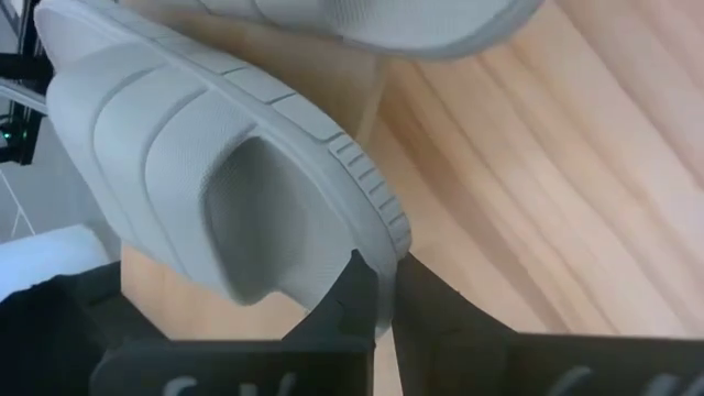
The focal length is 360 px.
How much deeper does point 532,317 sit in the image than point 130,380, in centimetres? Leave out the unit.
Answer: 25.0
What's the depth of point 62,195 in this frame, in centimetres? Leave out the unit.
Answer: 288.1
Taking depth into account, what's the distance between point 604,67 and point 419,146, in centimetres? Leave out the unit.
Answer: 13.6
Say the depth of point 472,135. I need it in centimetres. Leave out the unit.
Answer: 27.8
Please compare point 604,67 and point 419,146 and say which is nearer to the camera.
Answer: point 604,67
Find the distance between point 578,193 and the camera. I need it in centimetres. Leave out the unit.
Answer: 24.8
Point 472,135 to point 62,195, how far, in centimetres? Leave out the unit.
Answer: 358.6
